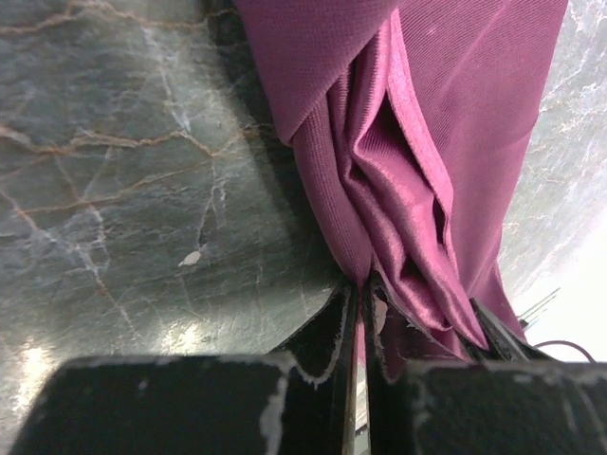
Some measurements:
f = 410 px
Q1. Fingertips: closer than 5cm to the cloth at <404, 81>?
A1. no

